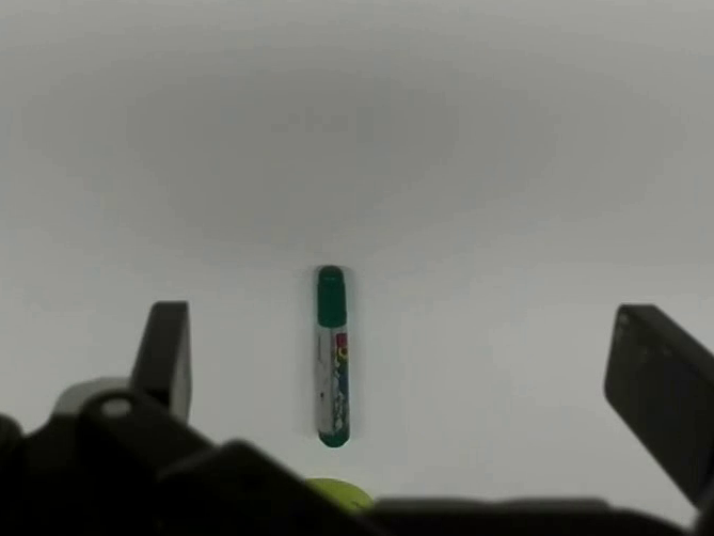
the surface at 457,36 or the surface at 282,407 nearer to camera
surface at 457,36
Report the point-to-point distance between the surface at 123,43 and the surface at 457,36. Give it in cm.
17.8
Can you tell if the surface at 123,43 is closer to the camera than the surface at 370,358?
Yes.
Depth reading at the surface at 210,306 (cm)?
46.9
How far is the surface at 589,239 from where the picture was taken (cm)?
47.0
how far away is the surface at 541,34 from the camera in this shot
Give it in cm.
42.3
Now find how far the surface at 541,34 is from the surface at 589,239. Give it in cm.
12.2
How far would I have to move to get from the surface at 370,358 to the surface at 210,306 in a straight line (cm)?
10.4
